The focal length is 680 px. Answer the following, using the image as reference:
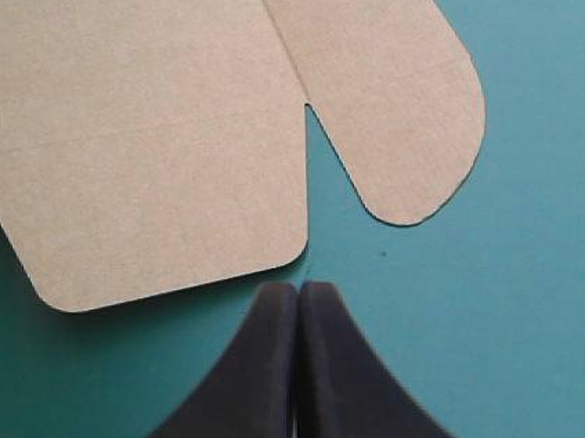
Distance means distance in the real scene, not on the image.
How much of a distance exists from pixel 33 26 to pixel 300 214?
0.196m

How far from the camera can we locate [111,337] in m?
0.317

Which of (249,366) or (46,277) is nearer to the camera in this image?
(249,366)

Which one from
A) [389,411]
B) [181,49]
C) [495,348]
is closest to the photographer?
[389,411]

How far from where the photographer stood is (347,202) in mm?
350

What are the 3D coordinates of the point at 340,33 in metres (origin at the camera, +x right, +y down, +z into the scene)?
(0.029, -0.112, 0.406)

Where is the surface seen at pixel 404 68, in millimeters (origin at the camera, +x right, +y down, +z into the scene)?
(66, -88, 394)

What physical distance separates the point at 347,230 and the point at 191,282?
80 millimetres

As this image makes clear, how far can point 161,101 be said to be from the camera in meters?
0.372

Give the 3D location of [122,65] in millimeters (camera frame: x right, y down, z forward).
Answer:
(-97, -87, 382)

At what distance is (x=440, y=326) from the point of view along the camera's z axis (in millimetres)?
313

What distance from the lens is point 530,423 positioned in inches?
11.42

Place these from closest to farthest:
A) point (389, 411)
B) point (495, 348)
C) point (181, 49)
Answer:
point (389, 411)
point (495, 348)
point (181, 49)

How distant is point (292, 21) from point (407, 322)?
0.199 m

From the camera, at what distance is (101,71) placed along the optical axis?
37.9cm

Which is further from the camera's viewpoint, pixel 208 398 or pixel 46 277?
pixel 46 277

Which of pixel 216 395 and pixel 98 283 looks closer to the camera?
pixel 216 395

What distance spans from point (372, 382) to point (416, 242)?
0.829ft

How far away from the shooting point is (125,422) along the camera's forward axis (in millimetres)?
297

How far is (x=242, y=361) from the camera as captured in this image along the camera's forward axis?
9.2 cm

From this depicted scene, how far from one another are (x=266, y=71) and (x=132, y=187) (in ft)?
0.346

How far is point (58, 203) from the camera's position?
13.25 inches

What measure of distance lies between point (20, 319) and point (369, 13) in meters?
0.263
